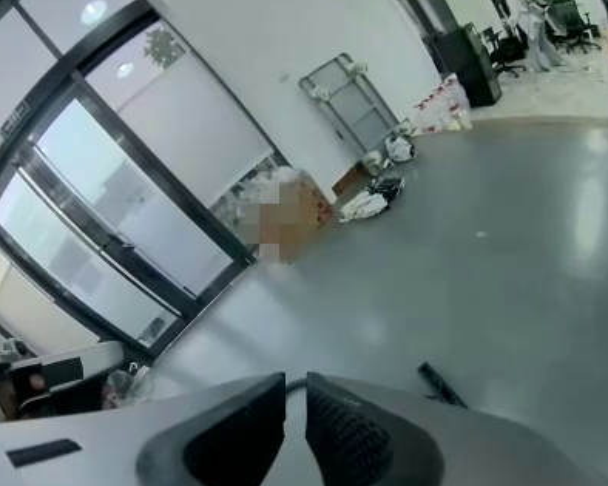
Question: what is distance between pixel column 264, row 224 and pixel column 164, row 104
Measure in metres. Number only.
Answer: 1.40

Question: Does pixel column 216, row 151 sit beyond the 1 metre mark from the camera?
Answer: Yes

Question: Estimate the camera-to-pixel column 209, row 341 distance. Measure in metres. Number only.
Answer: 1.70

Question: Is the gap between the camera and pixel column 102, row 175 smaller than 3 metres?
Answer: Yes

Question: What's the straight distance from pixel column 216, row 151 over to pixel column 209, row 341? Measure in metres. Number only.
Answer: 1.66

